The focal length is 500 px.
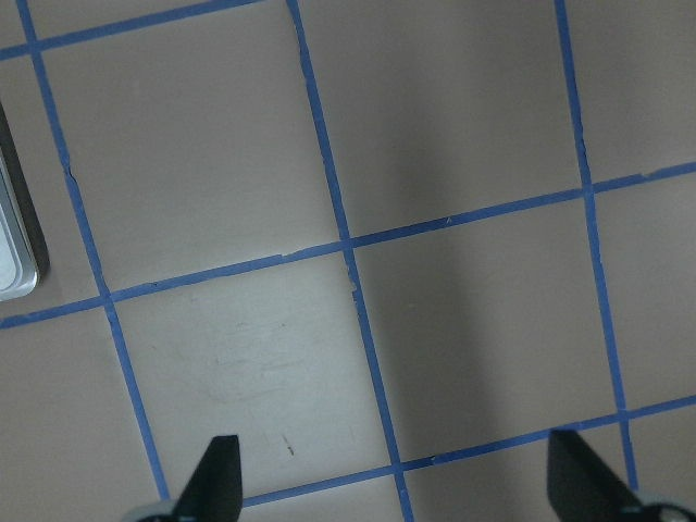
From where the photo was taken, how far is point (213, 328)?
49.1 cm

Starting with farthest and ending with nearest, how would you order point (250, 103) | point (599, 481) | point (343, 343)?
point (343, 343), point (250, 103), point (599, 481)

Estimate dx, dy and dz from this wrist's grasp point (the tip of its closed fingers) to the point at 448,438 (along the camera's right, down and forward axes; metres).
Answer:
(0.086, 0.125, 0.354)

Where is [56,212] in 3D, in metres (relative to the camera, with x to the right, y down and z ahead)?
(-0.279, -0.045, 0.471)

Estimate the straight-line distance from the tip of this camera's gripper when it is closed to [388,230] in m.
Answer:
0.34

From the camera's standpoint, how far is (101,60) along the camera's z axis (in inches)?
17.91

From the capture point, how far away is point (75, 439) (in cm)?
50.1

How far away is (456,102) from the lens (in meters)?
0.47

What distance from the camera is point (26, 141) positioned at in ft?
1.52

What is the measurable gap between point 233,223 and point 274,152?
78mm

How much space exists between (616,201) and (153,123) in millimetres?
445

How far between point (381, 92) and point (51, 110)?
303 mm

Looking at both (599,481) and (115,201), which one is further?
(115,201)

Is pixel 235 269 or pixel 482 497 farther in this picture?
pixel 482 497

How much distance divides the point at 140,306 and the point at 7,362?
144mm

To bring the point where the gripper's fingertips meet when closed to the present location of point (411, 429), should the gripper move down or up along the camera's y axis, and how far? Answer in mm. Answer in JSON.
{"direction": "down", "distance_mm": 114}

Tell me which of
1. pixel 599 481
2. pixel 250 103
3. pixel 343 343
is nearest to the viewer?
pixel 599 481

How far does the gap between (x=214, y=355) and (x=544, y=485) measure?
0.37 m

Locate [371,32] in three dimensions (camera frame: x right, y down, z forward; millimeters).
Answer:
(17, -209, 460)

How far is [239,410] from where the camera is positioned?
19.82 inches

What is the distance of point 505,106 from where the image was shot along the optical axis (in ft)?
1.55

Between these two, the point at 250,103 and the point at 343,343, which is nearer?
the point at 250,103

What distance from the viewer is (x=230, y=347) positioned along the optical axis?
49.4 cm

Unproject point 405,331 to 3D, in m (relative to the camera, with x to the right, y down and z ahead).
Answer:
(0.052, 0.070, 0.498)

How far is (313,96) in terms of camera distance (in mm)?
466

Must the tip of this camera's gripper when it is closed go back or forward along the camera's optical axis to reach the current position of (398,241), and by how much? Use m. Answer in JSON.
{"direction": "forward", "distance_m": 0.326}

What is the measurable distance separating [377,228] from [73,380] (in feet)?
1.09
